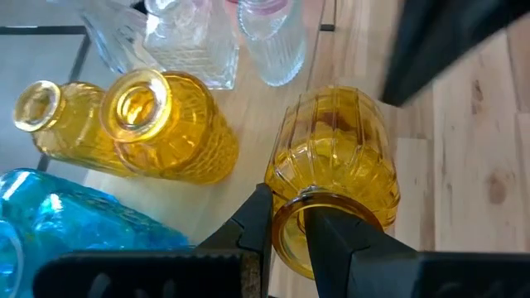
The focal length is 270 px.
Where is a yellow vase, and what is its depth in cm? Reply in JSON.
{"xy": [162, 119], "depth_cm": 14.5}
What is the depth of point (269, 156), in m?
0.229
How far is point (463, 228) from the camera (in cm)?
30.9
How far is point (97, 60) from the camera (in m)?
1.683
